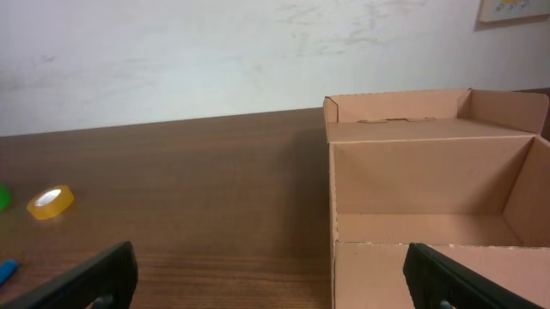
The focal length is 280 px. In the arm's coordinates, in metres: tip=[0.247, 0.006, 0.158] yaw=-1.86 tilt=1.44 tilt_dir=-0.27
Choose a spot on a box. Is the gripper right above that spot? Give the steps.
Box: pixel (440, 153)
Where the gripper would land: below the image
Gap right in the image ≈ 0.158 m
Gap up in the image ≈ 0.177 m
Image right, in the arm's axes = (cos(yaw), sin(yaw)) = (cos(-1.86), sin(-1.86)) = (-0.285, -0.958)
Image up, in the arm's axes = (-sin(yaw), cos(yaw)) = (0.958, -0.285)
Move = gap right * image right + gap up * image up = 0.158 * (-0.285, -0.958) + 0.177 * (0.958, -0.285) = (0.125, -0.202) m
New position = tip + move = (0.247, 0.006) + (0.125, -0.202) = (0.372, -0.196) m
Length of the move = sqrt(0.125^2 + (-0.202)^2) = 0.238 m
Lined up (within 0.02 m)? 0.238 >= 0.02, so no
